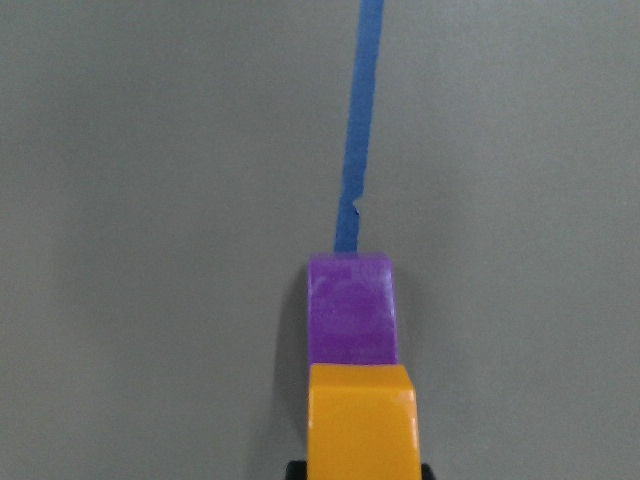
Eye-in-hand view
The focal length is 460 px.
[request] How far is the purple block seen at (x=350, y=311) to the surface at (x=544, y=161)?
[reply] approx. 10.6 centimetres
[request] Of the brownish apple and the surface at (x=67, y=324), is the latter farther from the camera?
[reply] I don't see a brownish apple.
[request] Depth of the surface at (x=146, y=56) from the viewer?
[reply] approx. 19.7 centimetres
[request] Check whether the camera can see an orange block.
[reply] yes
